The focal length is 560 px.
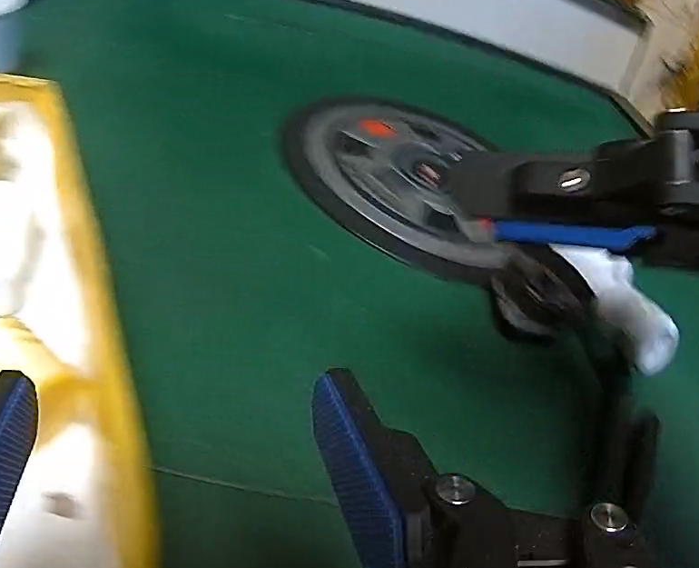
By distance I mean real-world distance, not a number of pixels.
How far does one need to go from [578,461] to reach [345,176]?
221 millimetres

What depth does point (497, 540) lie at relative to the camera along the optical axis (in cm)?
7.5

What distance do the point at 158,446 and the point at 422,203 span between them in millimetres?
239

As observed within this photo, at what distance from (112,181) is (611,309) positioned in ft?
0.954

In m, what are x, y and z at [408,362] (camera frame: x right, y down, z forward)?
(0.028, 0.036, 0.257)

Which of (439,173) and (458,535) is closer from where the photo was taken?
(458,535)

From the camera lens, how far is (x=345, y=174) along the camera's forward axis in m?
0.360

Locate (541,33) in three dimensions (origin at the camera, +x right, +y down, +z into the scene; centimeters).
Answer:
(57.2, -64.7, 137.2)

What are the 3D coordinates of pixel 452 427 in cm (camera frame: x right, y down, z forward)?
(4.7, 6.2, 23.7)

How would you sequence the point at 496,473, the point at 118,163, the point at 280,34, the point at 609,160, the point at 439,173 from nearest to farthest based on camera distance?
the point at 609,160 → the point at 496,473 → the point at 118,163 → the point at 439,173 → the point at 280,34

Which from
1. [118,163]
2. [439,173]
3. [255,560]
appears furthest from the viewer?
[439,173]

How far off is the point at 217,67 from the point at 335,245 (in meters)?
0.227

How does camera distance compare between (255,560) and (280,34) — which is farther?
(280,34)

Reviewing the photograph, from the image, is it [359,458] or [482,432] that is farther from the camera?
[482,432]

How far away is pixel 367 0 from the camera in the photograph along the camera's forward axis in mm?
1277

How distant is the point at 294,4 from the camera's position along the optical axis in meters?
0.644

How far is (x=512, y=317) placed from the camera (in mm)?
289

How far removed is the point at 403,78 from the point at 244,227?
1.064 ft

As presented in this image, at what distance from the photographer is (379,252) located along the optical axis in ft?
1.021

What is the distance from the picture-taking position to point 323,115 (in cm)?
41.5

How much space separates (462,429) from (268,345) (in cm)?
9.4

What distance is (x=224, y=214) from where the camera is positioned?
291 mm

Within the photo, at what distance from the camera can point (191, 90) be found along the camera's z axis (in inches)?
15.19
